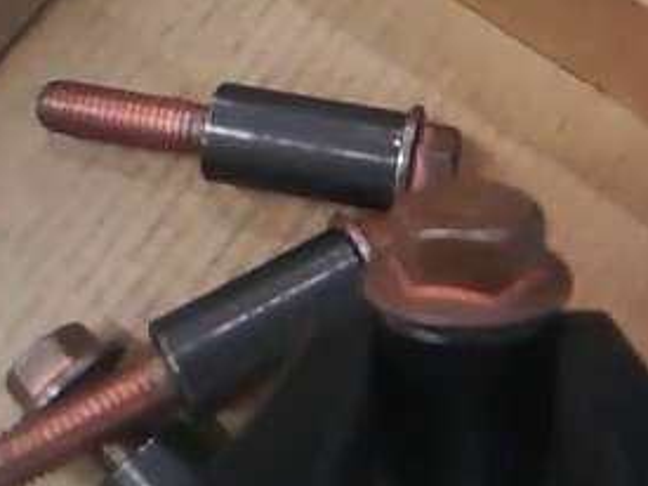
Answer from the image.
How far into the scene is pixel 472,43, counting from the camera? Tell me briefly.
207 mm, roughly.
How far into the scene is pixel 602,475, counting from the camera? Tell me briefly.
90 mm, roughly.
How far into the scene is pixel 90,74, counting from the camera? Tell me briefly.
214 mm, roughly.
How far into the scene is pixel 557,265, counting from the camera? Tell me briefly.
110 mm, roughly.
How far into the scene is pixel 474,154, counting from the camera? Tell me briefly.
205 mm, roughly.
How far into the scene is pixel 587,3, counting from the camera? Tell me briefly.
175 mm, roughly.
